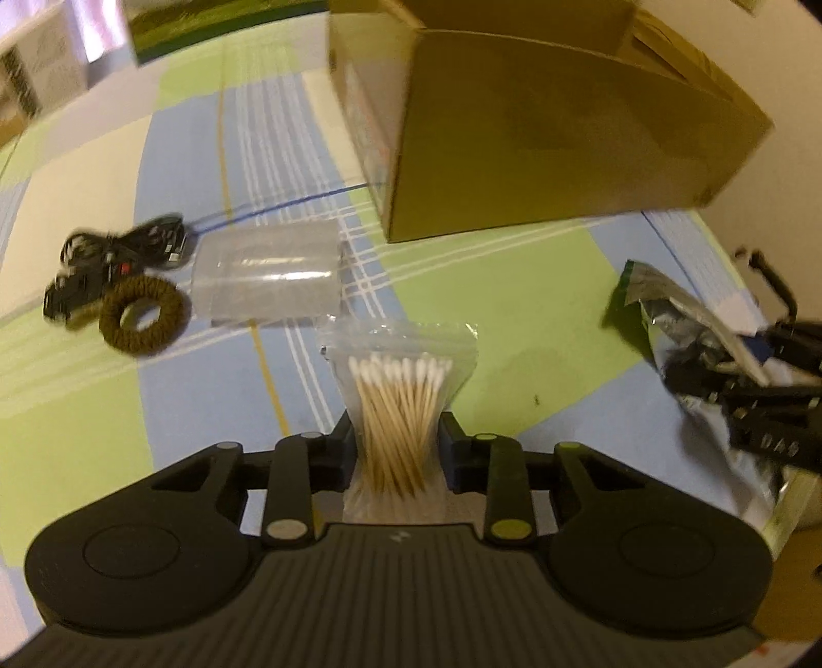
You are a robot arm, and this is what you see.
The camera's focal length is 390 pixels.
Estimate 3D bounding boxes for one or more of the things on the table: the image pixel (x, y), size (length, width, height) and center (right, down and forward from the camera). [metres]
- brown hair tie: [170, 322], [0.049, 0.039, 0.020], [-0.141, -0.008, 0.167] m
- clear plastic container: [271, 273], [0.077, 0.050, 0.021], [-0.074, -0.032, 0.186] m
- black coiled cable: [157, 242], [0.099, 0.028, 0.018], [-0.178, -0.051, 0.182] m

